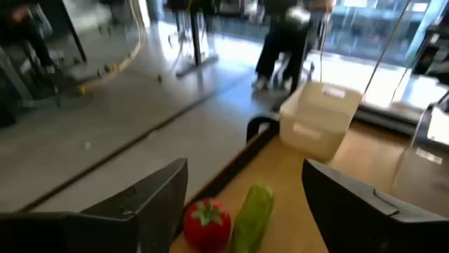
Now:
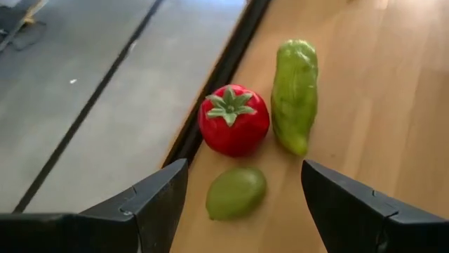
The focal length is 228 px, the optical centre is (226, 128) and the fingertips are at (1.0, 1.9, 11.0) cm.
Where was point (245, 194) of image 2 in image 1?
out of view
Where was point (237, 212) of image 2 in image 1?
out of view
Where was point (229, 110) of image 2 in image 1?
[205, 215]
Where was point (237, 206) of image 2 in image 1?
out of view
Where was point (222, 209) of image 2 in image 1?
out of view
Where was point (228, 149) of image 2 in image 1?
[196, 243]
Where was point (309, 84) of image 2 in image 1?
[261, 216]
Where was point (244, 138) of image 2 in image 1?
[209, 239]
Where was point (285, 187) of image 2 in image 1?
out of view
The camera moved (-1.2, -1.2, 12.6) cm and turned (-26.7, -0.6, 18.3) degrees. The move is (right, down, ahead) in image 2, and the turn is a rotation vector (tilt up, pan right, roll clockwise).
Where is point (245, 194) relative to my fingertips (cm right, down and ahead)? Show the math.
Match in image 1: out of view, so can't triangulate
Depth by eye: about 18.8 cm
Right of the camera = (x - centre x) * depth / focal length = (245 - 226) * 18.8 / 228 = 1.6 cm
Down from the camera = (y - centre y) * depth / focal length = (194 - 128) * 18.8 / 228 = 5.4 cm
From the fingertips = (right, down, depth) - fingertips = (1.6, 5.4, 18.8) - (1.0, 1.9, 11.0) = (0.6, 3.5, 7.8) cm
If I closed now, would that point be between the fingertips? no
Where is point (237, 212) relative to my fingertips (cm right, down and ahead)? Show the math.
Match in image 1: out of view, so can't triangulate
Depth by eye: about 19.1 cm
Right of the camera = (x - centre x) * depth / focal length = (237 - 226) * 19.1 / 228 = 0.9 cm
Down from the camera = (y - centre y) * depth / focal length = (212 - 128) * 19.1 / 228 = 7.0 cm
From the fingertips = (right, down, depth) - fingertips = (0.9, 7.0, 19.1) - (1.0, 1.9, 11.0) = (-0.1, 5.1, 8.1) cm
If I closed now, would that point be between the fingertips? no
